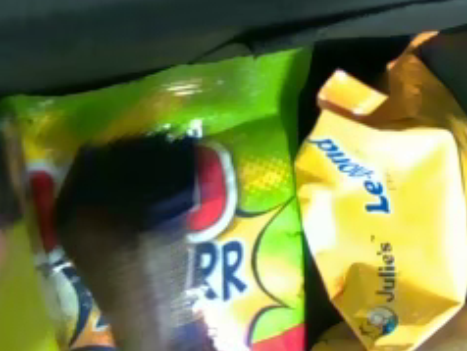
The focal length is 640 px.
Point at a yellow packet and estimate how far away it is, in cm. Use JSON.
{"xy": [387, 163], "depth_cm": 13.9}
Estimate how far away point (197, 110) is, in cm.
14.5
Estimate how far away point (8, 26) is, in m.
0.085
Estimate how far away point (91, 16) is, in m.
0.089
